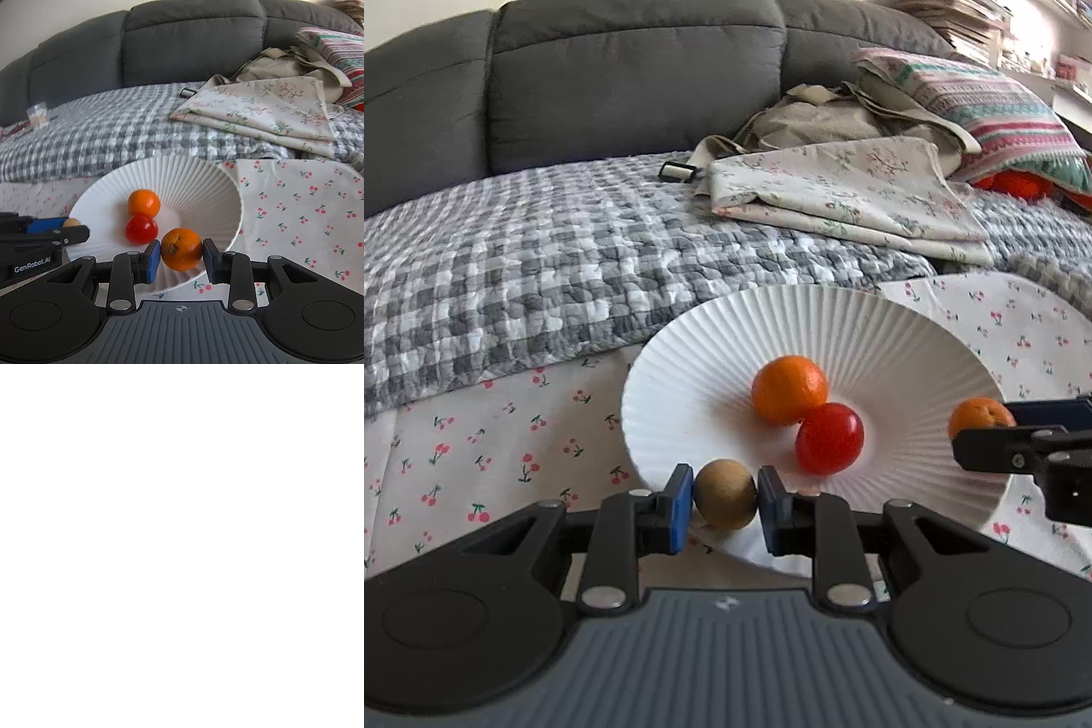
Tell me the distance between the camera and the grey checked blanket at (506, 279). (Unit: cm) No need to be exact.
It's 29 cm away.

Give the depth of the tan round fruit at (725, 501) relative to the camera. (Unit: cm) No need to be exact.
About 13 cm.

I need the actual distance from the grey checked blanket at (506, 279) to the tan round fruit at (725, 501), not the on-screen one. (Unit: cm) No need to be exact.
About 26 cm apart.

